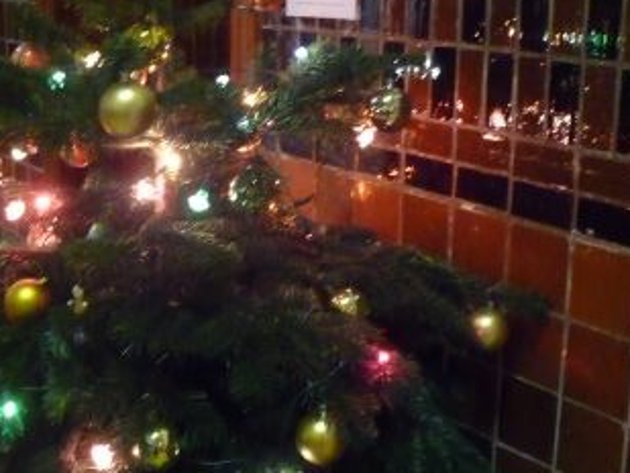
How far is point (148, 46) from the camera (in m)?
1.449
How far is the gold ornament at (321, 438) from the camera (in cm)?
136.5
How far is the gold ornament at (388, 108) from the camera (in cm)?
167.0
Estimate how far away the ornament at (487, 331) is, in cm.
150.0
